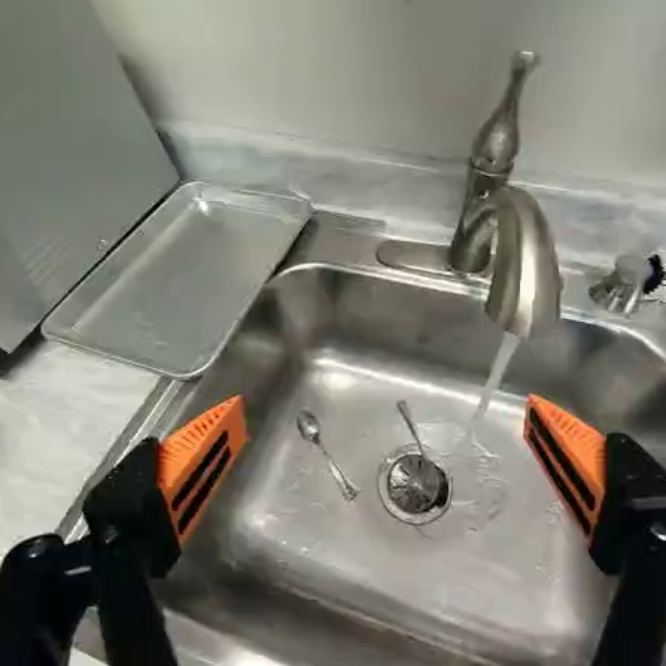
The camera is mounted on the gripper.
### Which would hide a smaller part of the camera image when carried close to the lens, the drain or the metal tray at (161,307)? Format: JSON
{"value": "the drain"}

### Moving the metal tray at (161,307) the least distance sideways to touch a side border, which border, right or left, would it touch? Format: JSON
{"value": "left"}

